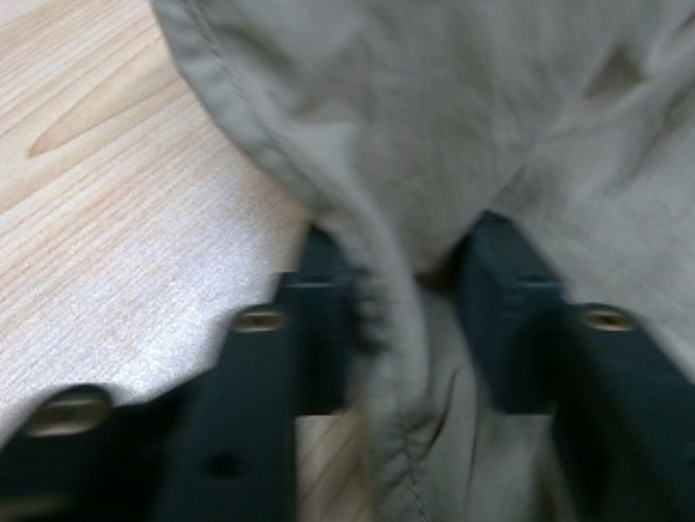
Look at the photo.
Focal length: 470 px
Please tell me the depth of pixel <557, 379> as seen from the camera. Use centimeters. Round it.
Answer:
approximately 7 cm
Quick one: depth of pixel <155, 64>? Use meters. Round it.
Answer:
approximately 0.14 m
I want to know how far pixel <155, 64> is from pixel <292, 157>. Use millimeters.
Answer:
approximately 71 mm
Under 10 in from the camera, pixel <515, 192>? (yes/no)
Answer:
yes
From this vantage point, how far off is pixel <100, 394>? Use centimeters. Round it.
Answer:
approximately 6 cm
